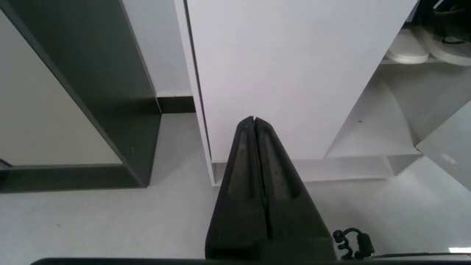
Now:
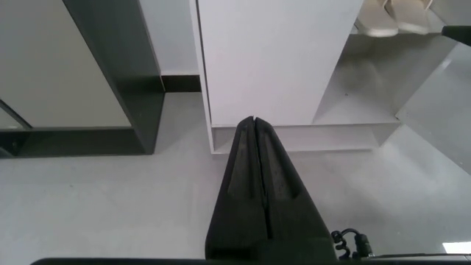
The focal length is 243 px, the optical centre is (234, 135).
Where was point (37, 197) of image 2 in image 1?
[19, 239]
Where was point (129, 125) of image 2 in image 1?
[119, 161]
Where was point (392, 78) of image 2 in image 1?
[412, 104]
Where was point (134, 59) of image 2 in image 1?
[124, 87]
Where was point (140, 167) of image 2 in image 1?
[134, 201]
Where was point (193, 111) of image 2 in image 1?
[191, 135]
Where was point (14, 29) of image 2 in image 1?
out of view
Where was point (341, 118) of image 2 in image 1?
[355, 150]
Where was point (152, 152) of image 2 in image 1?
[147, 185]
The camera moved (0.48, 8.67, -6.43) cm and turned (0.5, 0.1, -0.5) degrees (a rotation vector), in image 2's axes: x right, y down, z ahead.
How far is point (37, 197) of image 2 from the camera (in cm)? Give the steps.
Match in image 1: (19, 239)
Lens distortion: small
With the camera's turn undone = (19, 239) rotated by (-0.5, -0.1, 0.5) degrees = (17, 240)
Shift in y = 240 − 197 = 43 px
Pixels from centre = 240 − 135 = 105 px
Depth = (focal length × move down − pixels from centre × move ahead) / shift = (243 × 8.67 − 105 × (-6.43)) / 43 = (2106.81 − (-675.15)) / 43 = 2781.96 / 43 = 64.7 cm
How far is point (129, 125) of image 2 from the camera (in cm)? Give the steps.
Match in image 1: (119, 161)
Lens distortion: small
With the camera's turn undone = (119, 161) rotated by (-0.5, -0.1, 0.5) degrees = (118, 162)
Shift in y = 162 − 125 = 37 px
Pixels from centre = 162 − 135 = 27 px
Depth = (focal length × move down − pixels from centre × move ahead) / shift = (243 × 8.67 − 27 × (-6.43)) / 37 = (2106.81 − (-173.61)) / 37 = 2280.42 / 37 = 61.6 cm
